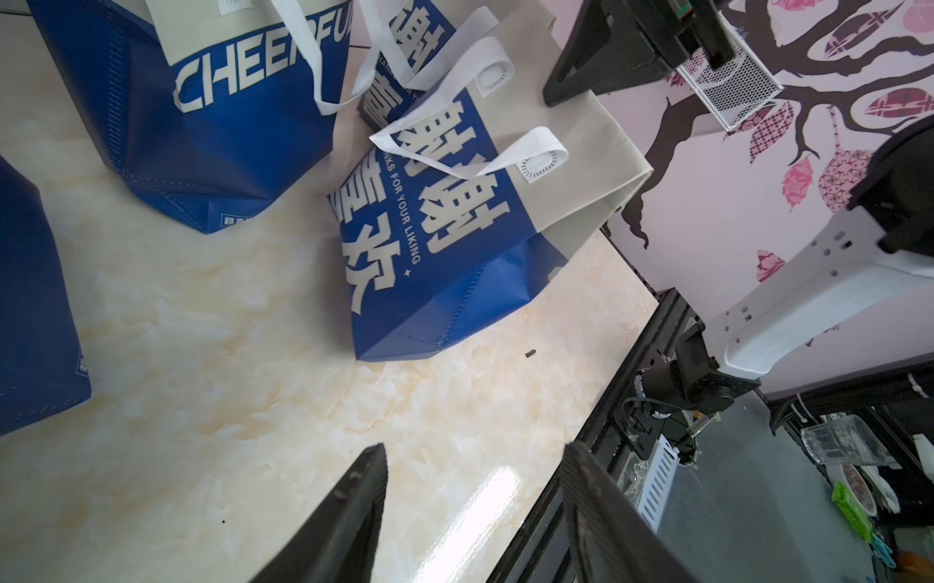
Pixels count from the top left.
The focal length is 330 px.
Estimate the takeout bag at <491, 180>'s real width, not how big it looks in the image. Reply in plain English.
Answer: Something like 237 mm.
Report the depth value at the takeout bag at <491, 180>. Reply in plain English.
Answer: I'd say 232 mm.
